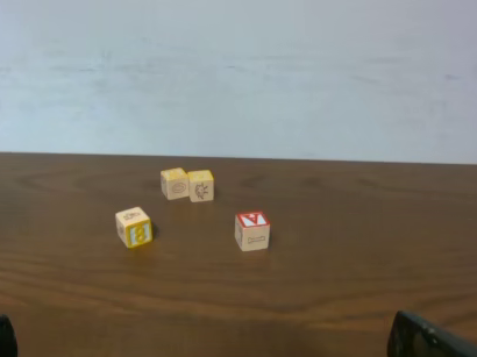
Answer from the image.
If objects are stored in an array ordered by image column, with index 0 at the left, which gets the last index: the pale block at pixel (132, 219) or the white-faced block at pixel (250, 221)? the white-faced block
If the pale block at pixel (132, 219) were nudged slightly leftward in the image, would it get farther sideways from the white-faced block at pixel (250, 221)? yes
